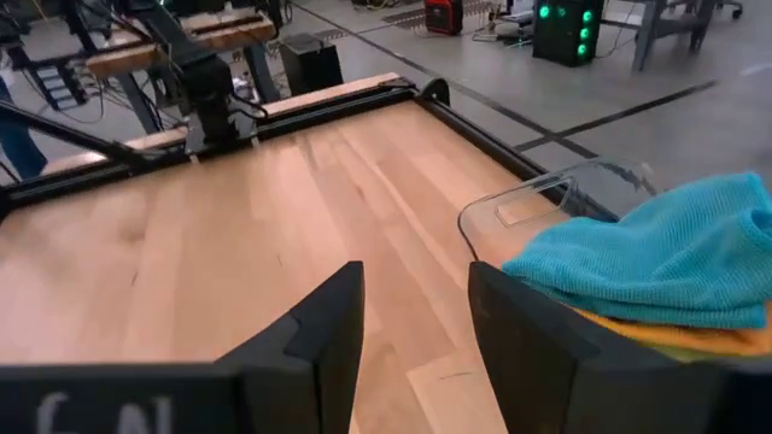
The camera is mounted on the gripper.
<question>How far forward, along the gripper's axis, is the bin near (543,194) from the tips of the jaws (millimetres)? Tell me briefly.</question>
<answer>Estimated 343 mm.</answer>
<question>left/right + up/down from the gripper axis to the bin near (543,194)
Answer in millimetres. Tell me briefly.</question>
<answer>You'd move 175 mm to the right and 84 mm down.</answer>
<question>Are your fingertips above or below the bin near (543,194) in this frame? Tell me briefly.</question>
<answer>The fingertips appear below the bin near (543,194) in the frame.</answer>
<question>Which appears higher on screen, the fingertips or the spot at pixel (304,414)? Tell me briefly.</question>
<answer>In the shot, the fingertips appear higher than the spot at pixel (304,414).</answer>
